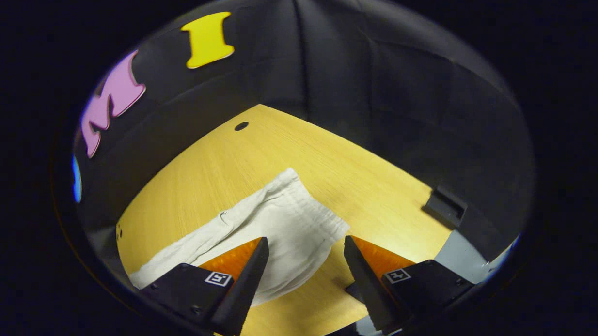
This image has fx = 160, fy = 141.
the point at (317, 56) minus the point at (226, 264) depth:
308 millimetres
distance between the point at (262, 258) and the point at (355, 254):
76 millimetres
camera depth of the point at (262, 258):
107 millimetres
